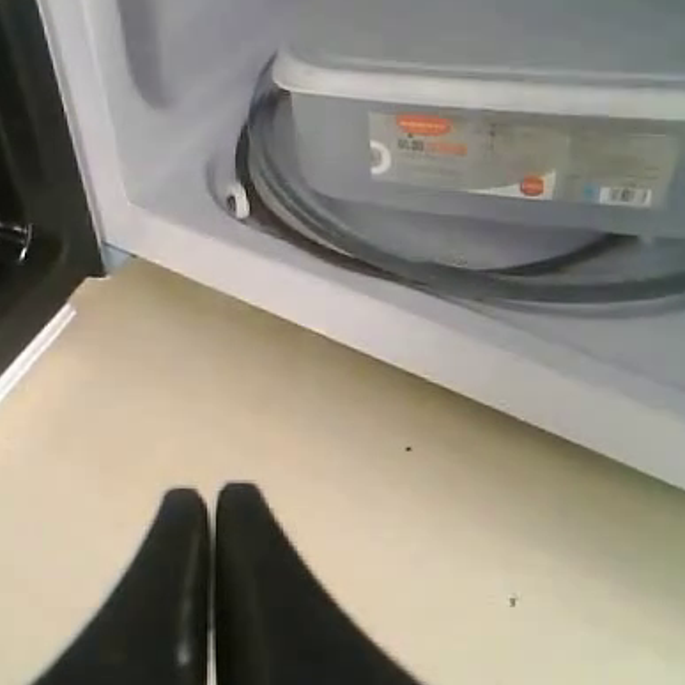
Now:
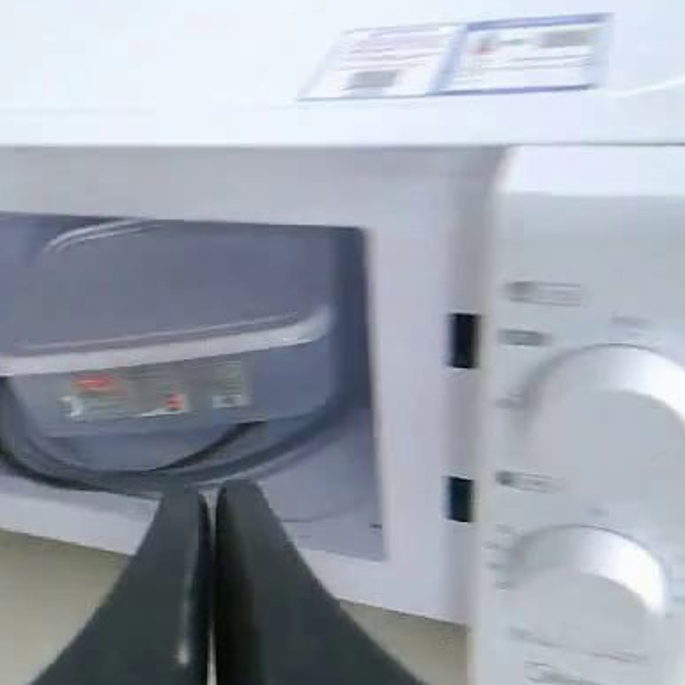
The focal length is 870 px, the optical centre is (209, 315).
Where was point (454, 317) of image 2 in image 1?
out of view
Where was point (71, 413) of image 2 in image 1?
[375, 167]
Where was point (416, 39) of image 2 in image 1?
out of view
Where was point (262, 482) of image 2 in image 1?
[632, 319]
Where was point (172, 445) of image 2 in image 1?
[501, 240]
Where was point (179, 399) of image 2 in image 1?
[547, 177]
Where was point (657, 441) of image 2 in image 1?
out of view
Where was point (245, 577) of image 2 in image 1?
on the gripper
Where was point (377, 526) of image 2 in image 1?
out of view
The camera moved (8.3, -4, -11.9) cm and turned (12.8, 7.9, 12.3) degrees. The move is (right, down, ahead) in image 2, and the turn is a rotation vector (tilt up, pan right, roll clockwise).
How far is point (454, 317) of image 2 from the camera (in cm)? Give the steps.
In image 1: out of view, so can't triangulate
Depth ≈ 28.9 cm
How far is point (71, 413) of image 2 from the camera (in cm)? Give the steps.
In image 1: (375, 167)
Lens distortion: small
Without the rotation = (375, 167) rotated by (-12.8, -7.9, -12.3) degrees = (238, 344)
Shift in x = 238 - 71 = 167 px
Pixels from centre = 238 - 209 = 29 px
Depth = (focal length * move right - pixels from centre * move ahead) / shift = (870 * 8.3 - 29 * (-11.9)) / 167 = (7221 - (-345.1)) / 167 = 7566.1 / 167 = 45.3 cm
